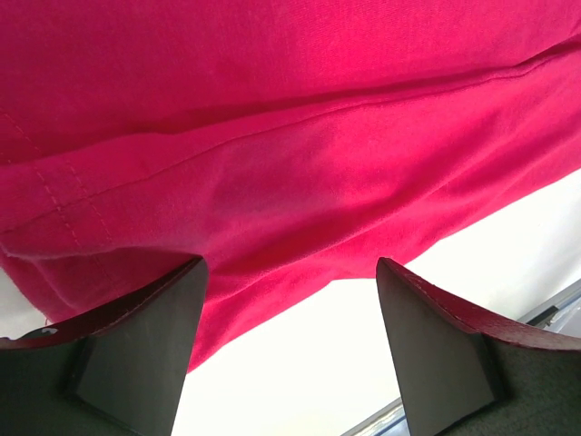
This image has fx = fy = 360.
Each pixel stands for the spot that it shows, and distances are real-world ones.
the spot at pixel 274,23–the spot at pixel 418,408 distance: 4.9 in
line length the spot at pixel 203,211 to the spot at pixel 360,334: 7.4 in
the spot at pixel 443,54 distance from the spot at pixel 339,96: 2.2 in
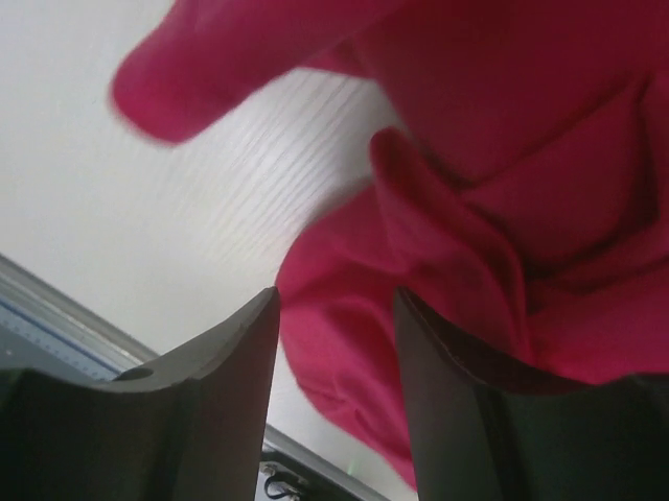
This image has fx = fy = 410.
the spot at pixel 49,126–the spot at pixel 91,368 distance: 12.4 in
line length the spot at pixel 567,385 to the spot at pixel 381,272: 3.3 in
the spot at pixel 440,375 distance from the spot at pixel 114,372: 16.0 in
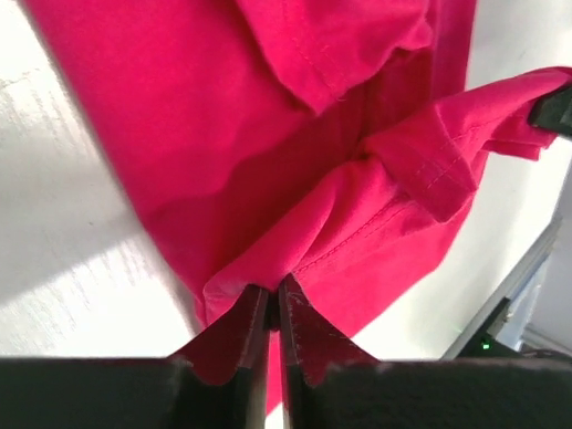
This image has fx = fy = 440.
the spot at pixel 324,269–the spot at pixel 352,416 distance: 6.6 in
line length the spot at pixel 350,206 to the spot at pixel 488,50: 7.4 in
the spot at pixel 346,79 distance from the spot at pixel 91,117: 4.0 in
